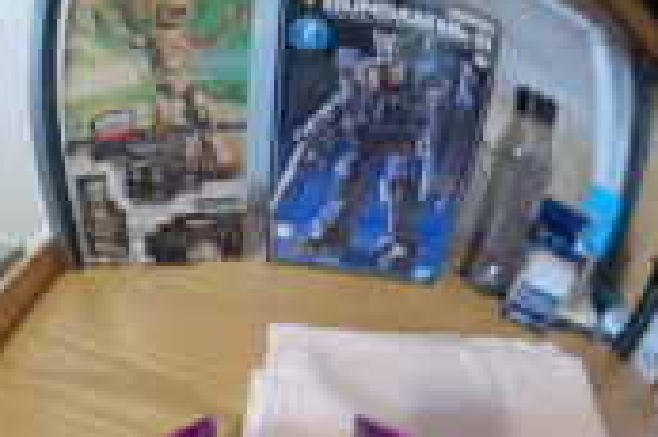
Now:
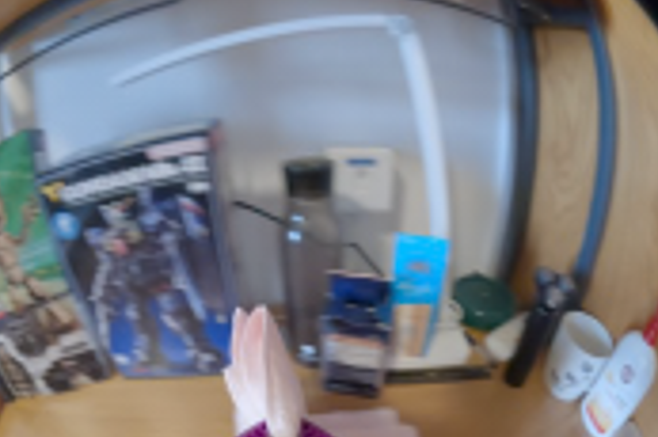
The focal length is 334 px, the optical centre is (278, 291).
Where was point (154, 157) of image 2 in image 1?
[450, 16]
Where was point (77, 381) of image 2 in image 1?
[197, 253]
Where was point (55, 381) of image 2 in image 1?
[162, 247]
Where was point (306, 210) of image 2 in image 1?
[535, 131]
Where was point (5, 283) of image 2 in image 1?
[154, 90]
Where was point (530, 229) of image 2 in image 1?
[629, 236]
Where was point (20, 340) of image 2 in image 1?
[138, 174]
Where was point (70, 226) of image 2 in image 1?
[316, 36]
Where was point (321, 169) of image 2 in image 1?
[552, 102]
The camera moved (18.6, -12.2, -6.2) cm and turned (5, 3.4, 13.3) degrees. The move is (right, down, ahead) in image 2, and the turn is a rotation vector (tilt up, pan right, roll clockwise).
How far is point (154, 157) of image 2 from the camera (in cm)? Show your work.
Same point in image 1: (450, 16)
Lens distortion: too large to triangulate
Depth by eye ≈ 25.9 cm
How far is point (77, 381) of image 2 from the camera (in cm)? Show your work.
Same point in image 1: (197, 253)
Lens distortion: too large to triangulate
Depth by eye ≈ 41.9 cm
